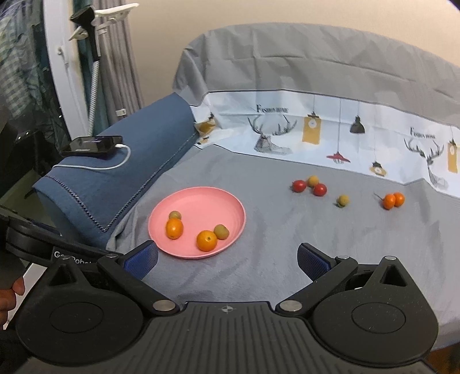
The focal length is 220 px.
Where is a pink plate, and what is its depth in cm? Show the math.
Pixel: (203, 208)
Edges: (148, 222), (245, 222)
Size in pixels = 245 - 148 = 97 px
Real size ~ 19.8 cm
Distance from the camera = focal length * real size / size in pixels = 220 * 19.8 / 97 = 44.9 cm
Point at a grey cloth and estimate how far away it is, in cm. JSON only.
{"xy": [315, 59], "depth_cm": 59.2}
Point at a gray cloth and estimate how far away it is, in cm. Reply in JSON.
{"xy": [259, 268], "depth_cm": 35.3}
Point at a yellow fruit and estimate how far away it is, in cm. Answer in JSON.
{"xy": [221, 231], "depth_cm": 39.9}
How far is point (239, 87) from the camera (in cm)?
71.5
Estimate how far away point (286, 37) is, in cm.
59.2
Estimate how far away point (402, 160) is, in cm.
54.8
